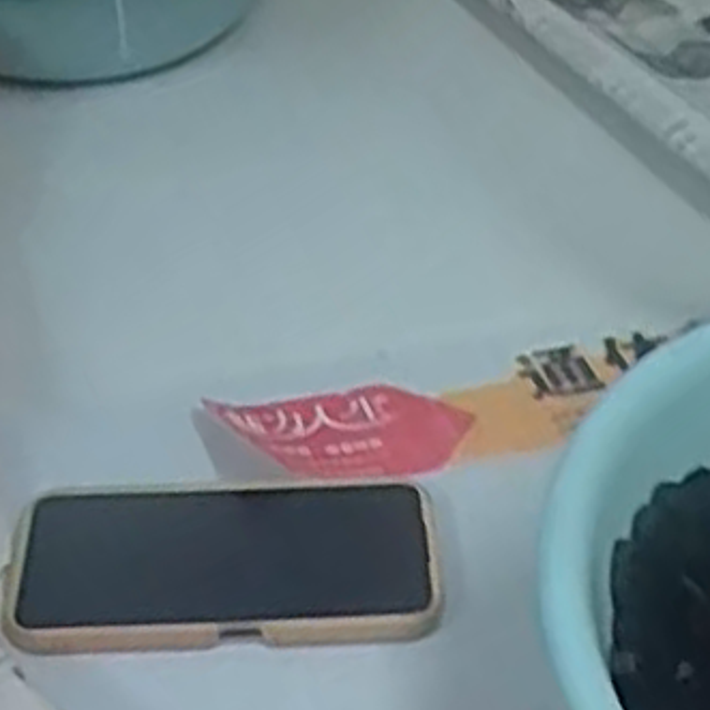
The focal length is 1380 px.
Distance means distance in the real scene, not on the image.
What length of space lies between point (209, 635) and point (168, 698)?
0.028 metres

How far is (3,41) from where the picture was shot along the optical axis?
84.2 centimetres

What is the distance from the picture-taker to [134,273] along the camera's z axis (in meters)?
1.230

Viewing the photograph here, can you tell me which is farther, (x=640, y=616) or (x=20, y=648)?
(x=20, y=648)

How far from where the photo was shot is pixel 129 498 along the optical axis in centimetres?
57.5

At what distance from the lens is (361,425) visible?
628 mm

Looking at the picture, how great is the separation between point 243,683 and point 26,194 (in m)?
0.590

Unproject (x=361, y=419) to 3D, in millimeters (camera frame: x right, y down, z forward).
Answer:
(3, 29, 631)

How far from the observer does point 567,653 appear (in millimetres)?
374

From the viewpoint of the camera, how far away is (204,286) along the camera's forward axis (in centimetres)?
125.0

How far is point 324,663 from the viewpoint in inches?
20.62

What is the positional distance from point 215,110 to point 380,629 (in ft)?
1.945

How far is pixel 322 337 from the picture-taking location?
4.403 ft

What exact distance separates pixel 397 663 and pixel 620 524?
0.112m

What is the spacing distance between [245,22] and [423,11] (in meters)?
0.168

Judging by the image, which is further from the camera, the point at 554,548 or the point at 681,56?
the point at 681,56

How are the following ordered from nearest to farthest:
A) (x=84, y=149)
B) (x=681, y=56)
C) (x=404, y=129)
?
(x=681, y=56), (x=84, y=149), (x=404, y=129)

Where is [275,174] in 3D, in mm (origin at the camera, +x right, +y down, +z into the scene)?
(-67, -153, 1172)

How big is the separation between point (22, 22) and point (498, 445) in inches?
16.37

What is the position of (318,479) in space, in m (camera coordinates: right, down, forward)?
(-0.016, 0.053, 0.586)

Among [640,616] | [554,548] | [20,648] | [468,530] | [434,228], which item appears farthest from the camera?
[434,228]

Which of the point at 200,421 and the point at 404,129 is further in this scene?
the point at 404,129

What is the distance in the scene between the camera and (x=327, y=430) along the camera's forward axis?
2.042 ft
